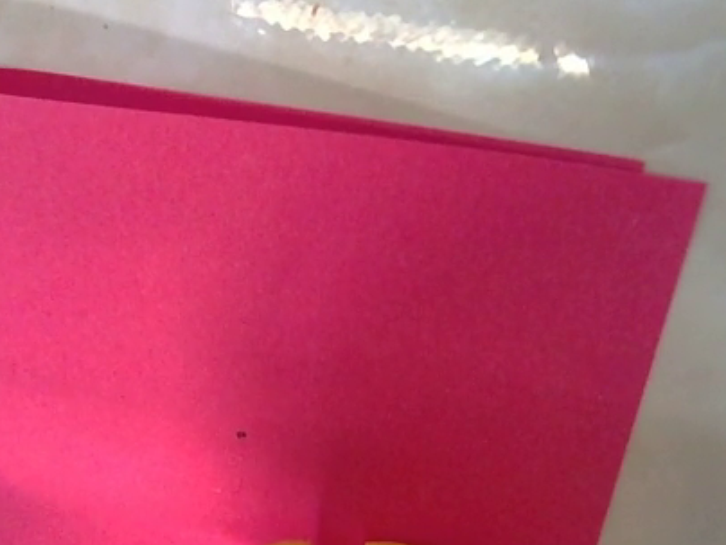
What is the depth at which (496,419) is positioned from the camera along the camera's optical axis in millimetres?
76

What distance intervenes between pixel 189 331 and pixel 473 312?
0.035 m

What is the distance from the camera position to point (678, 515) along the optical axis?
72 millimetres

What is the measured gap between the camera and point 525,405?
0.244 ft

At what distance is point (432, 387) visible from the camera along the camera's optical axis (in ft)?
0.254

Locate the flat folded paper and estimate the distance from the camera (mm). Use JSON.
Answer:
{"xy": [283, 335], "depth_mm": 82}

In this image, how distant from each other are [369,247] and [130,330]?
36mm

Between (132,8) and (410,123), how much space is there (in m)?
0.034

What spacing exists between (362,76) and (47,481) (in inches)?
3.17

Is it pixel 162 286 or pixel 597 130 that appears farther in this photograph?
pixel 162 286

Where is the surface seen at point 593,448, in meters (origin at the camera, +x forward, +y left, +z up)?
(0.073, -0.024, -0.018)

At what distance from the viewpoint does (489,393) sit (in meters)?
0.075

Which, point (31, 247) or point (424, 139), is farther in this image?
point (31, 247)

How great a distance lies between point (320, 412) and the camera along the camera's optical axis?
0.275 ft

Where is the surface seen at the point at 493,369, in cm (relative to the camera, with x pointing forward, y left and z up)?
(7.4, -1.4, -1.0)

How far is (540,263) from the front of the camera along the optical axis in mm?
69

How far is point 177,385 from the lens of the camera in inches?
3.55
